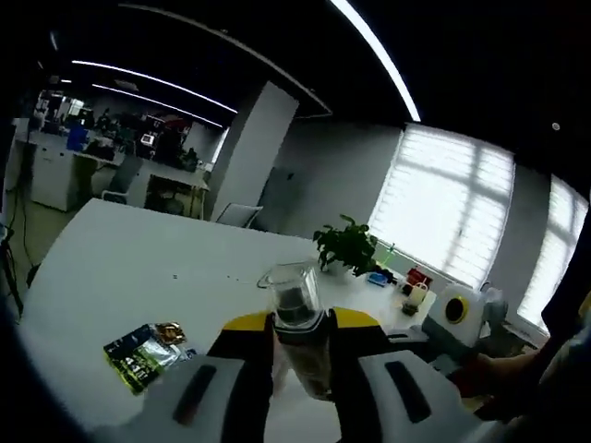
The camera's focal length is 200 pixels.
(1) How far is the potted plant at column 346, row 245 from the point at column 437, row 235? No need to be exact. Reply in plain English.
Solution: Between the potted plant at column 346, row 245 and the point at column 437, row 235, the distance is 1.7 m.
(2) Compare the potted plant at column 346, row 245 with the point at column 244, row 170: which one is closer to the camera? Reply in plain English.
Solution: Of the two, the potted plant at column 346, row 245 and the point at column 244, row 170, the one nearest the camera is the potted plant at column 346, row 245.
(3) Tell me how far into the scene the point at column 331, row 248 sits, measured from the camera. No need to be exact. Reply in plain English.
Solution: From the viewpoint of this photo, the point at column 331, row 248 is 1.0 m away.
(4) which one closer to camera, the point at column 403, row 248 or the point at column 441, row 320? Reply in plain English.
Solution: Measured from the camera, the closer of the point at column 403, row 248 and the point at column 441, row 320 is the point at column 441, row 320.
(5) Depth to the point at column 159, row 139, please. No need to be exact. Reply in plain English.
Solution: Measured from the camera, the point at column 159, row 139 is 3.6 m away.
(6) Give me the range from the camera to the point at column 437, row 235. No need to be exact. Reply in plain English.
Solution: The range from the camera to the point at column 437, row 235 is 1.9 m.
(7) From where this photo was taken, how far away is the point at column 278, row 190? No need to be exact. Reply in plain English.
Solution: The point at column 278, row 190 is at a depth of 3.9 m.
